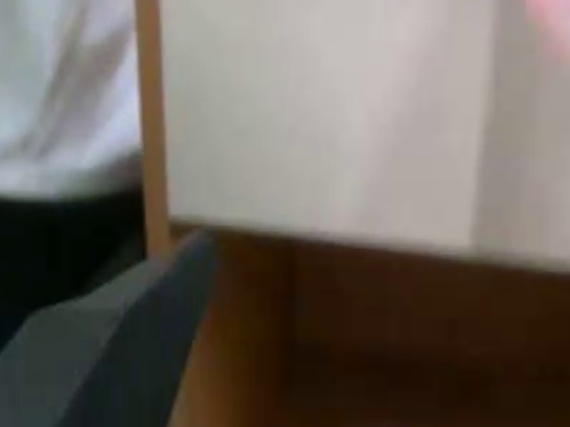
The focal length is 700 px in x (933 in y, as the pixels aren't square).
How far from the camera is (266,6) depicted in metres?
0.35

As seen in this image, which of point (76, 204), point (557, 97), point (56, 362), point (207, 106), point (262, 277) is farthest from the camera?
point (262, 277)

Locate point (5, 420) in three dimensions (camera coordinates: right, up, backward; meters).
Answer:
(-0.031, -0.018, -0.087)

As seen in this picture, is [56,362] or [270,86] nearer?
[56,362]

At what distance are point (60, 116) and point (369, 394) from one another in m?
0.35

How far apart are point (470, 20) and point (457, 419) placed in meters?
0.37

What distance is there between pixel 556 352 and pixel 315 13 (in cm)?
45.5

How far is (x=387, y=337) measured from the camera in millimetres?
716

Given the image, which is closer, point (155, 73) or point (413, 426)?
point (155, 73)

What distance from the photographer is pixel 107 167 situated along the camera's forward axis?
444 mm

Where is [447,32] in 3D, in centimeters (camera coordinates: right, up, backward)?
(7.8, 6.6, -33.0)

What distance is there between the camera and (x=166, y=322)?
113mm

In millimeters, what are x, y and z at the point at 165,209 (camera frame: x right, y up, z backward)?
(-62, 2, -398)

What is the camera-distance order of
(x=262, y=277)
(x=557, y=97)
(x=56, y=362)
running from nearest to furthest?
(x=56, y=362), (x=557, y=97), (x=262, y=277)

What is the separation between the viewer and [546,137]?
0.33 meters

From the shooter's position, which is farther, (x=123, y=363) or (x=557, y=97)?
(x=557, y=97)

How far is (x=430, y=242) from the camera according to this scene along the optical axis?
0.36m

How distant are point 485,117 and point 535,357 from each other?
0.41 meters

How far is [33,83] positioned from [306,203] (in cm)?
14.8

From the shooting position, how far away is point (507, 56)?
325mm

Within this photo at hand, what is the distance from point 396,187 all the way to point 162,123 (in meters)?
0.12

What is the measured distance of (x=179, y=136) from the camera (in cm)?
38.2

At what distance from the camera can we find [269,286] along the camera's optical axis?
24.59 inches
